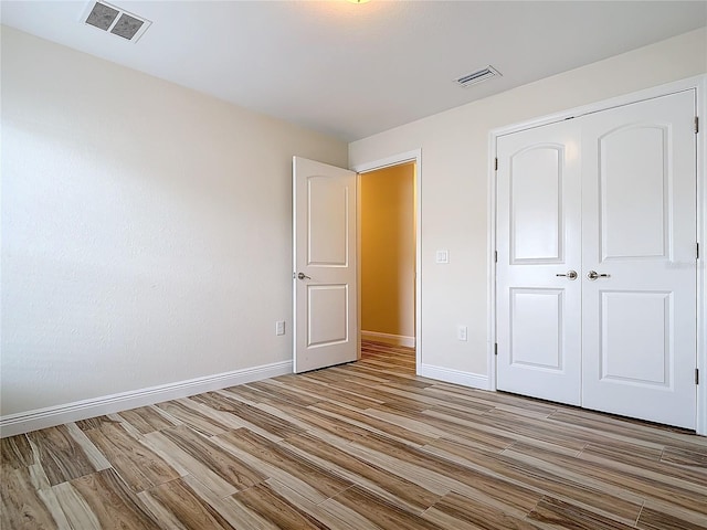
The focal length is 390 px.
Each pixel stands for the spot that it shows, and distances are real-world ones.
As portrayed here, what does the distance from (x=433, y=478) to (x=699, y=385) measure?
5.84 feet

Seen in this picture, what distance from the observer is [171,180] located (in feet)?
9.75

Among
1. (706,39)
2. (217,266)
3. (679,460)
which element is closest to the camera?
(679,460)

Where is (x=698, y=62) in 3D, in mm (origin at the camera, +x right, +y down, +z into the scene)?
(2054, -1206, 2322)

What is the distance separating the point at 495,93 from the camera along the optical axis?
315cm

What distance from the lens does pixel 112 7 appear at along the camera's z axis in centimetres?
212

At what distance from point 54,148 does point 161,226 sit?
2.56 ft

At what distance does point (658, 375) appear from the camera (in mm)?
2430

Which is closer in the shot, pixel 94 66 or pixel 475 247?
pixel 94 66

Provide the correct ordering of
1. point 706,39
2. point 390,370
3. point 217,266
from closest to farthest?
point 706,39 → point 217,266 → point 390,370

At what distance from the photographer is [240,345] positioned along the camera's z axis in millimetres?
3373

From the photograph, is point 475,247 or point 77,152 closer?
point 77,152

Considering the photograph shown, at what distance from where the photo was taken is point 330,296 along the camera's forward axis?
3.99 m

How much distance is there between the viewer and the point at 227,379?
3262 mm

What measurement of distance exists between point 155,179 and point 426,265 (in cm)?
236

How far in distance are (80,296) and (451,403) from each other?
2.62 meters

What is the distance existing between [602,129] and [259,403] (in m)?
3.07

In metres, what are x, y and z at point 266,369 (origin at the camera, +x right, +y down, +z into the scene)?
(-0.79, 0.95, 3.54)

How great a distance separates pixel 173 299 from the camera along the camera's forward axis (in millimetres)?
2955

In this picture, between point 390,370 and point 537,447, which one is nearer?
point 537,447

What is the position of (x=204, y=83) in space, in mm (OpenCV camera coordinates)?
(-1136, -1390, 2984)

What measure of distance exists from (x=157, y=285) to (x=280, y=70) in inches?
70.8

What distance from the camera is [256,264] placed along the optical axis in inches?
138
